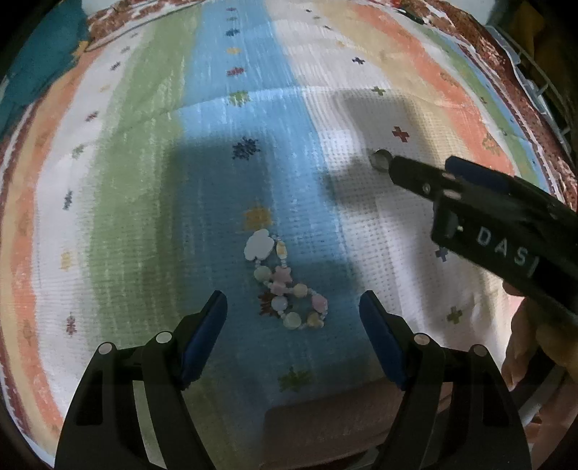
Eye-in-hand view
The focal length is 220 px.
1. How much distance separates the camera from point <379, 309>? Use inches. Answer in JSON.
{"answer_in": 3.8}
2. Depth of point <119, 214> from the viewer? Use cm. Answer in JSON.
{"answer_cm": 13.6}
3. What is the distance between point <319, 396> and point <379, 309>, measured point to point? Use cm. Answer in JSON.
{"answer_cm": 8.6}
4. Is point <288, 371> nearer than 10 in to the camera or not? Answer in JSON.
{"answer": true}
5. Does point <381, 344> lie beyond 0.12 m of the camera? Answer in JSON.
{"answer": false}
